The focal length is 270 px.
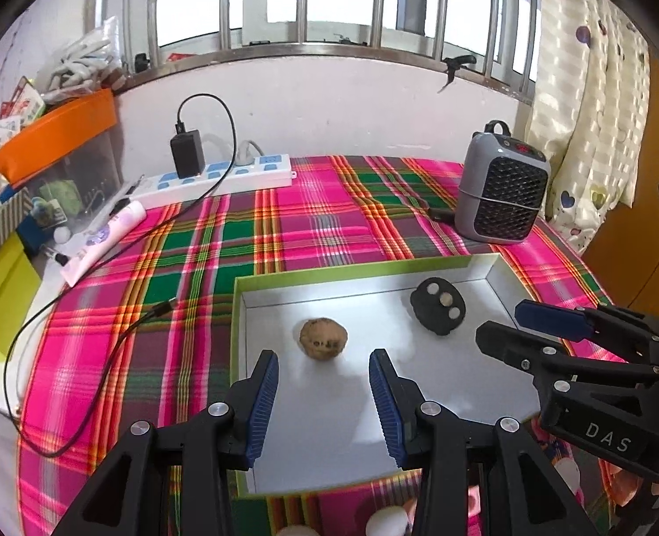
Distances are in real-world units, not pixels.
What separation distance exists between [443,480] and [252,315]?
0.184m

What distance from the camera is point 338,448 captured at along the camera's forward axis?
13.6cm

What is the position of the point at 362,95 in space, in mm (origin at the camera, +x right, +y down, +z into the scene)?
(64, -333, 446)

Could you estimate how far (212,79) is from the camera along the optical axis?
369 mm

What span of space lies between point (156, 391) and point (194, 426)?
5.18 inches

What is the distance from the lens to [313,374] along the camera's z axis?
0.173 m

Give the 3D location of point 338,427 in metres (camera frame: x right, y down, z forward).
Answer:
(0.006, 0.098, 0.147)

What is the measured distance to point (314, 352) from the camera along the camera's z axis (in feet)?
0.556

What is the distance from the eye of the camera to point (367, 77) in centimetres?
42.1

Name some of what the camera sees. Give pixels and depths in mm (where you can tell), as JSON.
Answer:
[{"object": "brown walnut", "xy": [324, 340], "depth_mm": 168}, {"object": "shallow box", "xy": [240, 323]}, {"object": "white egg-like ball", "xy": [385, 524]}, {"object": "plaid cloth", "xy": [314, 217], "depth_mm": 310}]

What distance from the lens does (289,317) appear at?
20.6 cm

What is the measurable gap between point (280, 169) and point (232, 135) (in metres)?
0.188

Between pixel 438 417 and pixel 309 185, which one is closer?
pixel 438 417

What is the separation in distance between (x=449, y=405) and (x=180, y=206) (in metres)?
0.390

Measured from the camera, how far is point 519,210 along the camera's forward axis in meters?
0.254

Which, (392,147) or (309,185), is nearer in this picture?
(309,185)

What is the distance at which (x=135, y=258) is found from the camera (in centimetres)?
25.4
